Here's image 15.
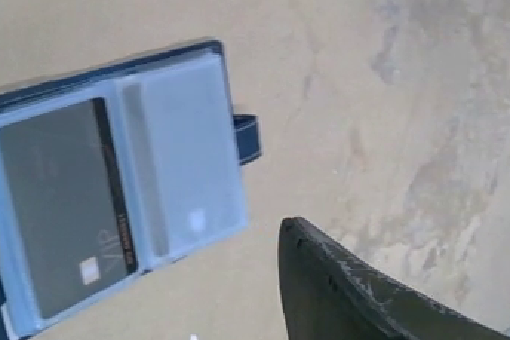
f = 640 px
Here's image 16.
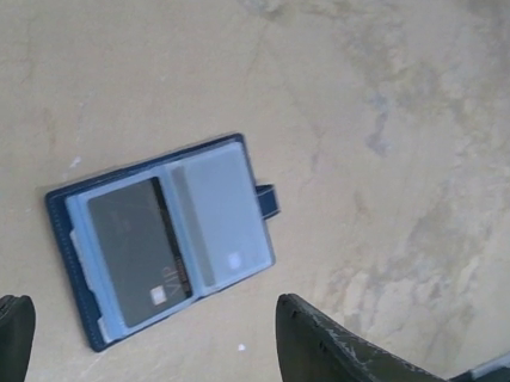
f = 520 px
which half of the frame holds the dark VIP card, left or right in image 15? left
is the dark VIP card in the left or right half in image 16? left
